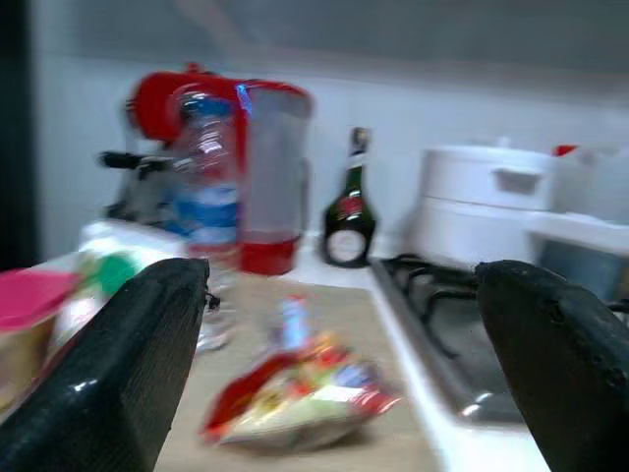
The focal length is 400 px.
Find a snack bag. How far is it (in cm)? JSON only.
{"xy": [299, 394], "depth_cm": 20.4}
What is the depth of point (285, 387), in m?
0.21
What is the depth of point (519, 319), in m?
0.08
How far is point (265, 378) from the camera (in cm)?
21.6
